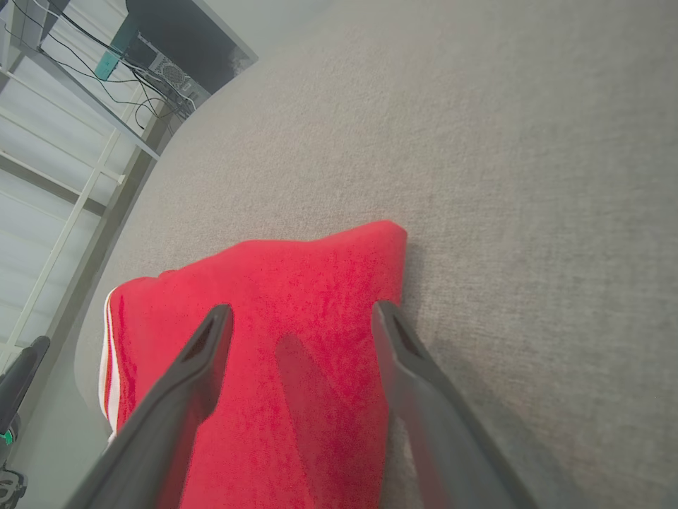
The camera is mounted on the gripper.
Okay, the red garment near 285,318 versus the surface at 323,191: which one's closer to the camera?

the red garment near 285,318

How far is the surface at 527,312 located from the red garment near 285,318 in cm? Roughly is fine.

about 8 centimeters

Which one is deeper in the image, the surface at 0,353 or the surface at 507,423?

the surface at 0,353

closer to camera: the surface at 376,30 or the surface at 630,250?

the surface at 630,250

Please give distance of the surface at 323,191 from the surface at 507,423. I need it in cm. Roughly is fine.

about 15 centimeters

Distance of the surface at 527,312 from the lens in cm? Roughly is fine.

about 12 centimeters

Please estimate how far the surface at 285,274 lies from the surface at 630,250. I need it in cm. Roughly is fine.

about 11 centimeters

the depth at the surface at 285,274 in cm? Roughly is fine.

about 14 centimeters

